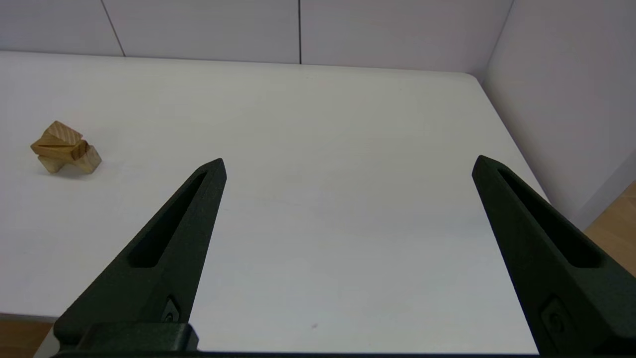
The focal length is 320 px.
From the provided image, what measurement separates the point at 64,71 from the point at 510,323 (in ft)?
2.942

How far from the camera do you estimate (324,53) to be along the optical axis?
2.277 ft

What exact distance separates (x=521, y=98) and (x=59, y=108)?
2.704ft

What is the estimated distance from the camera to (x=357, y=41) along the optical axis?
2.200 feet

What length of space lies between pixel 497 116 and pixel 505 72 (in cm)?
11.3

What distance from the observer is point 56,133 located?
0.416m

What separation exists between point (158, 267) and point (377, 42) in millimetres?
688

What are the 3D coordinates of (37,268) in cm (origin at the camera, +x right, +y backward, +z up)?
(-29.9, -33.9, -9.3)

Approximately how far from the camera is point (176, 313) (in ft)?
0.261

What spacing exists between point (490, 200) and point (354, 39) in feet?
2.083

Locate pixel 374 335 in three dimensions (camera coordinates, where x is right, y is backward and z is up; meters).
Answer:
(0.051, -0.294, -0.142)

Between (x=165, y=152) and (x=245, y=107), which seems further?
(x=245, y=107)

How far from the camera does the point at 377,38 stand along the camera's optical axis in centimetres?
66.3

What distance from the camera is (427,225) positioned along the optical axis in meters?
0.389

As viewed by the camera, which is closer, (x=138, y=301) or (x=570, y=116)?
(x=138, y=301)

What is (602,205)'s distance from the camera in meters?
0.411

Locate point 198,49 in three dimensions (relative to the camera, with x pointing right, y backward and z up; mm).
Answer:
(-266, -706, 290)

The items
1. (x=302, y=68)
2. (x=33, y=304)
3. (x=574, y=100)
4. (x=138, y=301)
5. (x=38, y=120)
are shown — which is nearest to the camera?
(x=138, y=301)

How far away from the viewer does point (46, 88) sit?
2.049ft

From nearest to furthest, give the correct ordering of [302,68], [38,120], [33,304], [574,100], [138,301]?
[138,301] < [33,304] < [574,100] < [38,120] < [302,68]

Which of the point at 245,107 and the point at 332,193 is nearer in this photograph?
the point at 332,193

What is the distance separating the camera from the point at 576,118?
17.24 inches

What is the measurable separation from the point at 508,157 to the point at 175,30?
686mm
